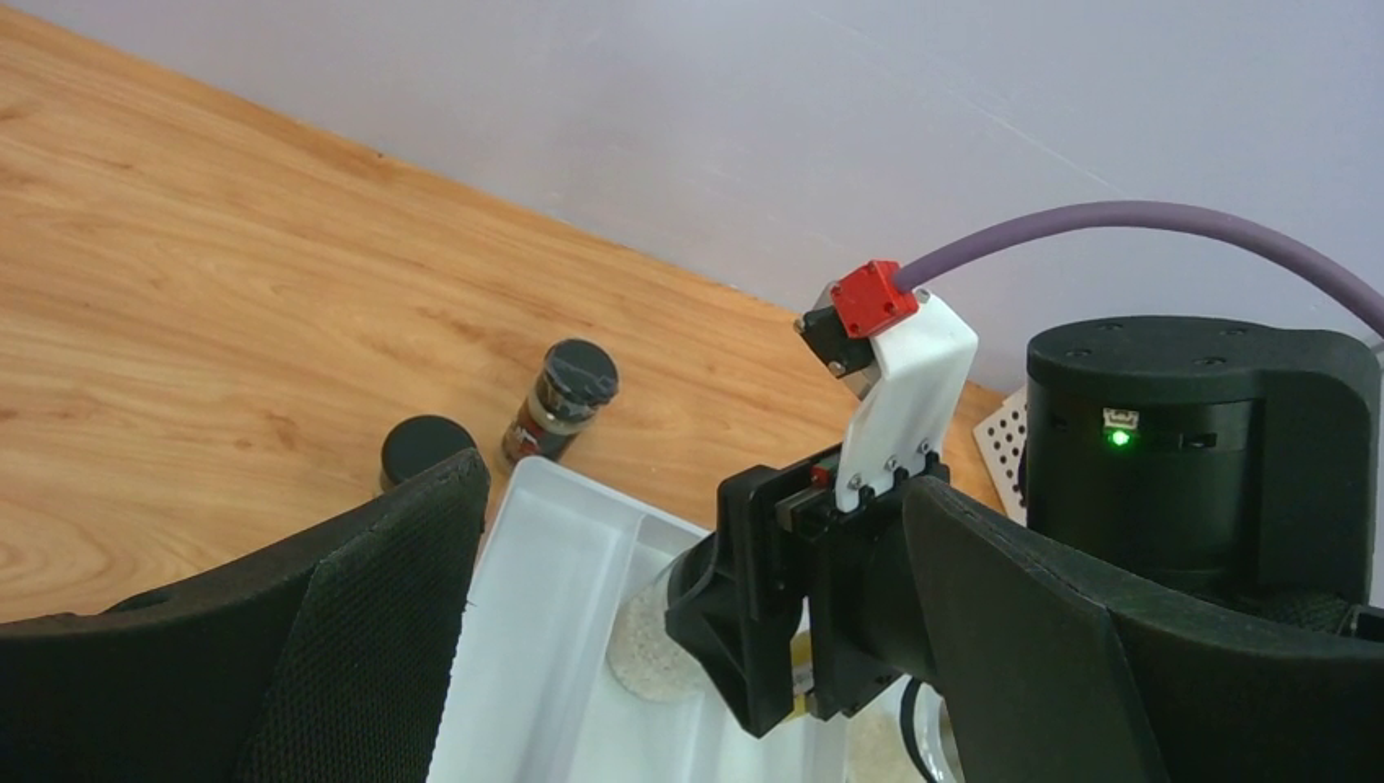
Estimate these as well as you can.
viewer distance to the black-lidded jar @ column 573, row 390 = 0.360 meters
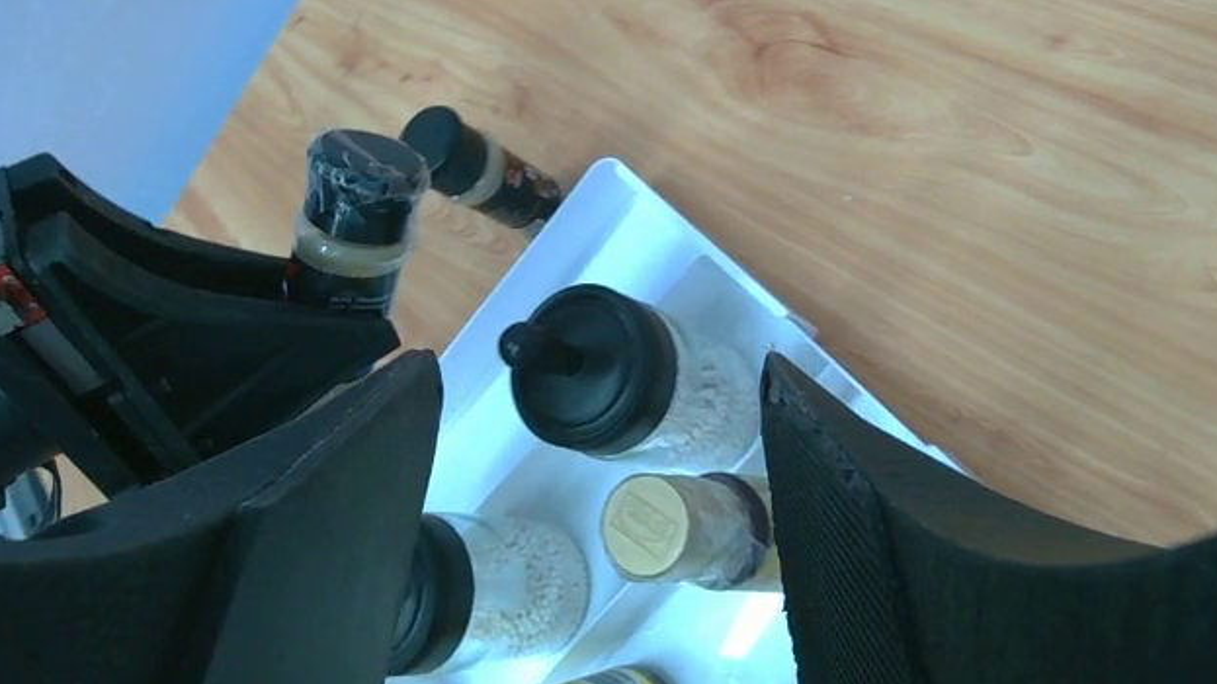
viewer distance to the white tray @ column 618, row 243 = 0.458 meters
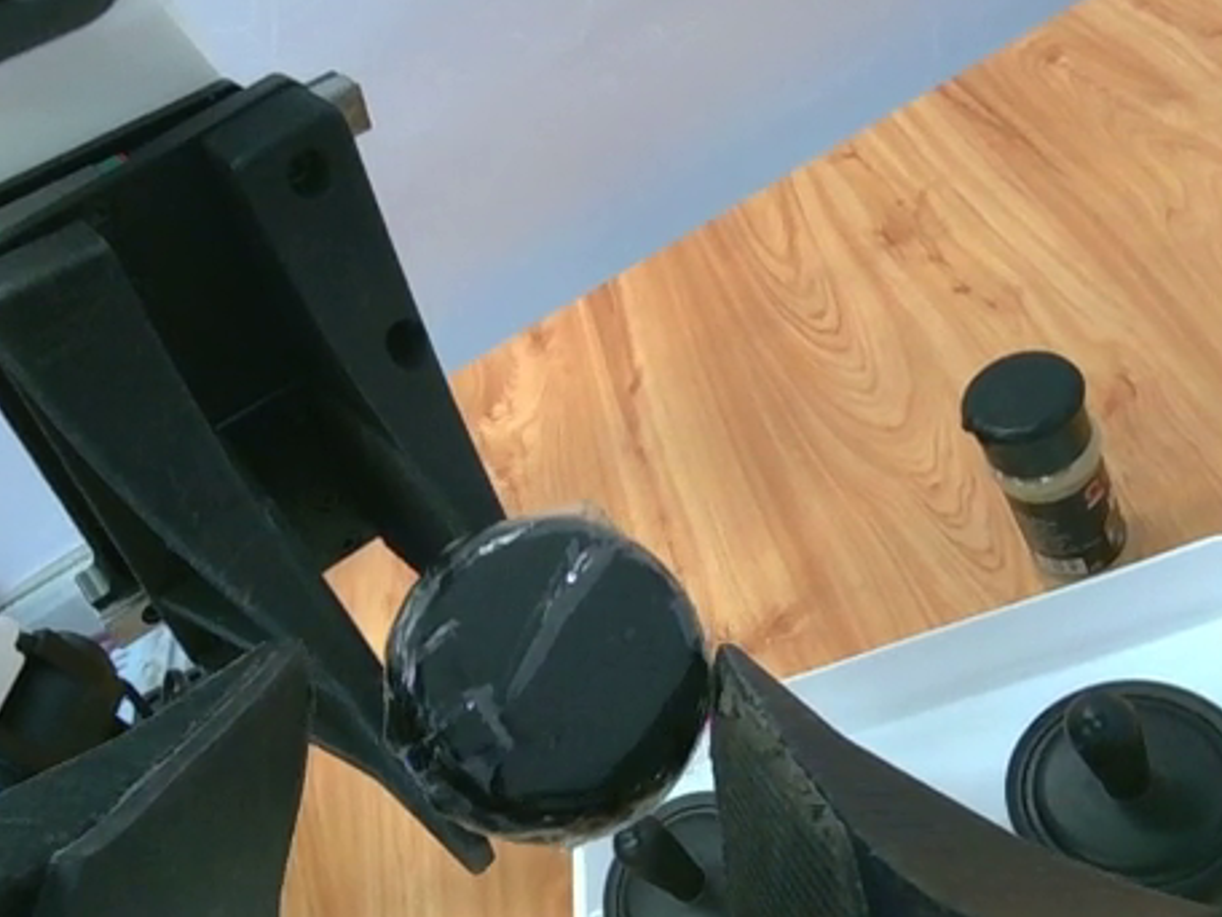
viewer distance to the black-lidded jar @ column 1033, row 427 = 0.386 meters
